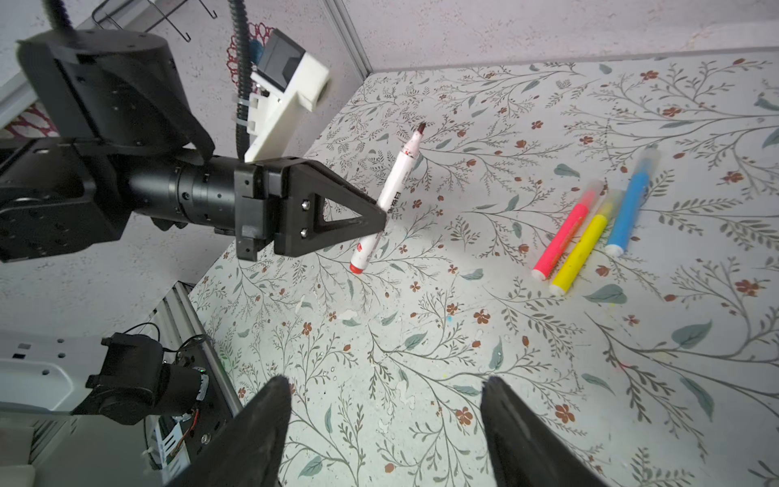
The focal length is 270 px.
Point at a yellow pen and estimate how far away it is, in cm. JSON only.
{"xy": [610, 207], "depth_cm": 30.2}
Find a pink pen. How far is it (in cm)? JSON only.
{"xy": [547, 261], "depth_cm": 29.9}
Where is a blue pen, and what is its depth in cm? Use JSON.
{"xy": [650, 156], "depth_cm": 30.5}
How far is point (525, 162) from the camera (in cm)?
39.1
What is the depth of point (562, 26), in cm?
46.2
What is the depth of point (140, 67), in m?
0.161
